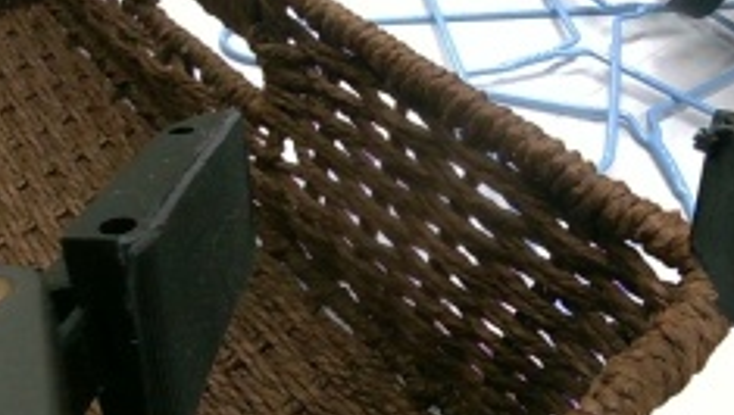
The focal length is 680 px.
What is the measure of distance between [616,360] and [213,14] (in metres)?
0.173

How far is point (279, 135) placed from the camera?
8.80 inches

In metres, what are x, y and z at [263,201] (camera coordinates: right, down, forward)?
(-0.037, -0.002, 0.254)

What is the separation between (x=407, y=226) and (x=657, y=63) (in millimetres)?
249

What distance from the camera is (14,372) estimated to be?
0.213 feet

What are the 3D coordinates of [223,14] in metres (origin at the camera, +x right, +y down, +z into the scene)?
(-0.045, -0.061, 0.219)

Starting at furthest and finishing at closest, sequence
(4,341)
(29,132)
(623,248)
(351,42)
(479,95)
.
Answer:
(29,132) > (351,42) > (479,95) > (623,248) > (4,341)

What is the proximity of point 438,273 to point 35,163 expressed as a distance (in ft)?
0.639

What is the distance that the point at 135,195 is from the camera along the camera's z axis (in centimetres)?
8.6

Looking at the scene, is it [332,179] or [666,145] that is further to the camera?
[666,145]

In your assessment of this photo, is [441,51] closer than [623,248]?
No

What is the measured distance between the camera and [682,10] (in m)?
0.360

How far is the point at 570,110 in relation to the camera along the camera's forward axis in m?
0.331

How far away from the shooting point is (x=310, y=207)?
22.3cm

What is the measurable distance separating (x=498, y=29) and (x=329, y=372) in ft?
0.775

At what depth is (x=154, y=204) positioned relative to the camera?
0.084 metres

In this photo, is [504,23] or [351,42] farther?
[504,23]

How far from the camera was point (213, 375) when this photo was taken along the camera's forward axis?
0.750 feet

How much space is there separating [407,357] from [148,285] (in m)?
0.157

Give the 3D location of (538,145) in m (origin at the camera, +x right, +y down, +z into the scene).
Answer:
(0.036, -0.013, 0.139)

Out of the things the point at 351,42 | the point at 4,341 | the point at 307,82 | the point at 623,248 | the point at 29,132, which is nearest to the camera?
the point at 4,341

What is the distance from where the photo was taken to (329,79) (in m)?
0.192

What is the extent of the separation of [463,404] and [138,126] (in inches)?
7.52
